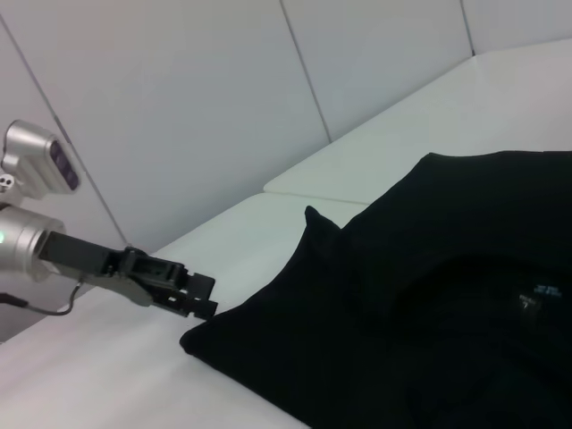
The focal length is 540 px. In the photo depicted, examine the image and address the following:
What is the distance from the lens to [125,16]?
30.34 inches

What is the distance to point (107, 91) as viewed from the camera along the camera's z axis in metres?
0.777

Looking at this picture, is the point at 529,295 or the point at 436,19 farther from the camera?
the point at 436,19

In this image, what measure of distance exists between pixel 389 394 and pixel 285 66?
0.670 metres

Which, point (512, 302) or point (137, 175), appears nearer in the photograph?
point (512, 302)

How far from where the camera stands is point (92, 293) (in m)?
0.723

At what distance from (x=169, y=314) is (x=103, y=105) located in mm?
356

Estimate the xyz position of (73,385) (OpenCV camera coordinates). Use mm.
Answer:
(-207, 162, 520)

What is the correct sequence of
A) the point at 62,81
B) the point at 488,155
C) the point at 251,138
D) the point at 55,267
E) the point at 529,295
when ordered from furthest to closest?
the point at 251,138
the point at 62,81
the point at 488,155
the point at 55,267
the point at 529,295

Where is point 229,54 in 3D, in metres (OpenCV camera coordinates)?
(-0.098, -0.252, 0.855)

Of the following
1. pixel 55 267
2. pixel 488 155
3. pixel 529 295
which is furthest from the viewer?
pixel 488 155

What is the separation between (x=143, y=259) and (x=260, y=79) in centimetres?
50.6

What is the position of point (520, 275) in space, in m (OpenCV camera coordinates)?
(0.168, 0.044, 0.402)

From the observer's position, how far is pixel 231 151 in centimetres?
88.3

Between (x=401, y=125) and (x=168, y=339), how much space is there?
0.536 m

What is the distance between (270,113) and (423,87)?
34.0 centimetres

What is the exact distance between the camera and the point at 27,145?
1.565 feet

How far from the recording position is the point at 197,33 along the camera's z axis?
0.824 m

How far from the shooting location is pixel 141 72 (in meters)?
0.794

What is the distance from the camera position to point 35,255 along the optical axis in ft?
1.457

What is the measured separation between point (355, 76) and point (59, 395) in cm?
71.0

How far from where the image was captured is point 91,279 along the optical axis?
18.10 inches

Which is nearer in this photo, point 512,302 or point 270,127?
point 512,302
